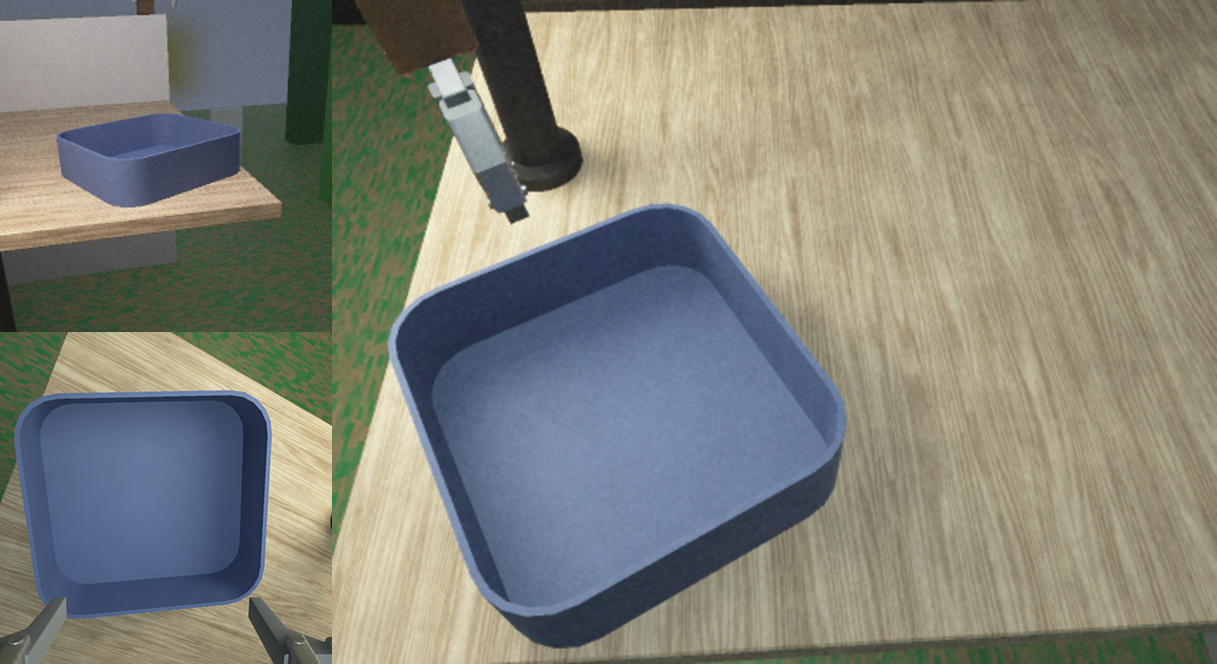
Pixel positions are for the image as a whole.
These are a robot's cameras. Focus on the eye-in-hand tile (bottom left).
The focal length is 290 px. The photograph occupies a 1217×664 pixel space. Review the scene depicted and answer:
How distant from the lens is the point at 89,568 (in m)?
0.457

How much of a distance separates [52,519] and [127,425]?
0.175m

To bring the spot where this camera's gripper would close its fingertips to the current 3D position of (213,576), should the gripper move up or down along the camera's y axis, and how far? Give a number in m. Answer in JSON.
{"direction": "down", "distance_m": 0.079}

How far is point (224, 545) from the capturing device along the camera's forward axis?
476mm

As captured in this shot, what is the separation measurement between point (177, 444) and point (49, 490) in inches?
7.72

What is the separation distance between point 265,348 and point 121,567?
42.24 inches

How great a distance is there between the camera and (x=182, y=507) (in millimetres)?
452

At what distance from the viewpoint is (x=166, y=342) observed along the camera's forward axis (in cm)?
39.7

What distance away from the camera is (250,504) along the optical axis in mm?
424

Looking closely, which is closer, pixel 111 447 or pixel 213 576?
pixel 111 447

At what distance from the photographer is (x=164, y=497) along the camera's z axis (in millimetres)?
445

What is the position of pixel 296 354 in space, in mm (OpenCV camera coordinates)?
(515, -567, 1168)

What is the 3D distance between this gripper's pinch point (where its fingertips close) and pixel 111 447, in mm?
321

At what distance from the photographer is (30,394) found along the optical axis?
1084mm

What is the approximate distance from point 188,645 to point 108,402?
1.381 feet

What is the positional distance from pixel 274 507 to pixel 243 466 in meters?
0.090

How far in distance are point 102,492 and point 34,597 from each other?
202 millimetres

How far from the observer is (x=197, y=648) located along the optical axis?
1.709ft

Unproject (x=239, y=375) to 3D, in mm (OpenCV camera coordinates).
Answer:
(104, -173, 419)

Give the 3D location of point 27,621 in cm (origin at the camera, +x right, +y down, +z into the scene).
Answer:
(-22.0, 19.7, 46.9)

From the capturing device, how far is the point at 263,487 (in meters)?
0.379
